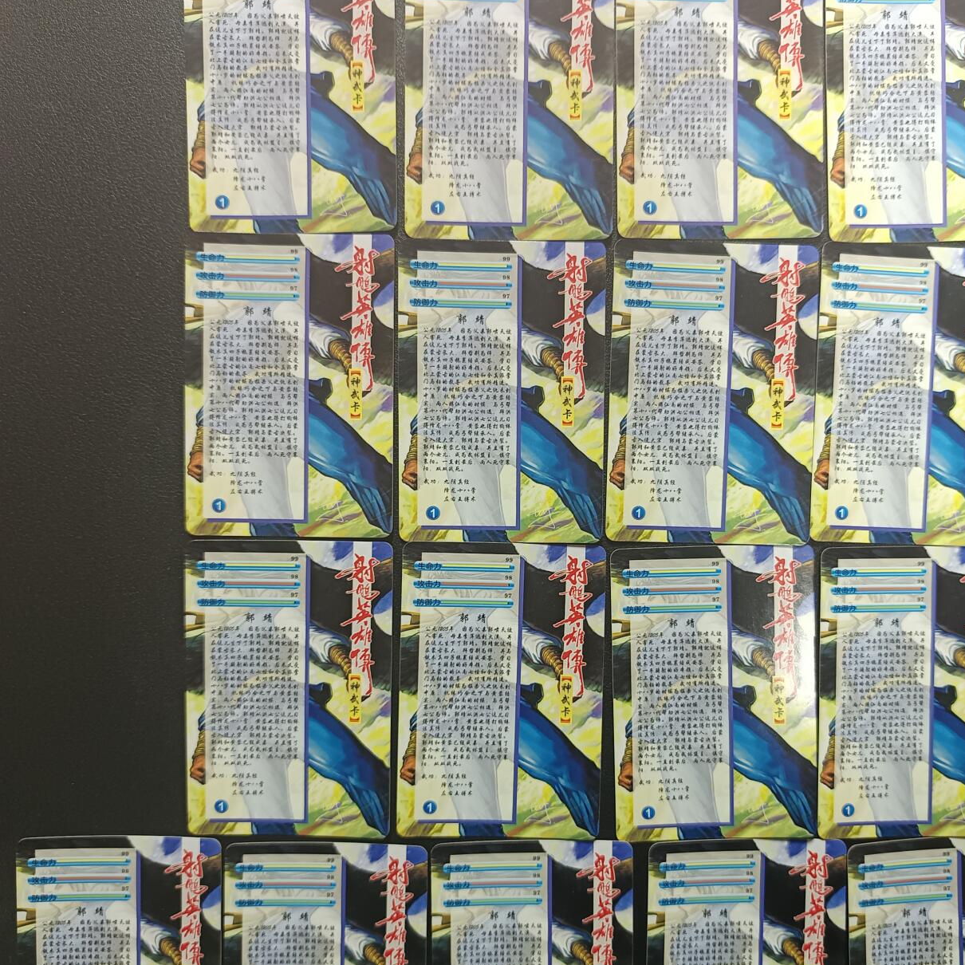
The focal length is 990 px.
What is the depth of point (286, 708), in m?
0.291
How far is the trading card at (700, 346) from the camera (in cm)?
29.1
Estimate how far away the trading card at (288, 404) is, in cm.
28.8
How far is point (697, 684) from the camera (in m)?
0.293
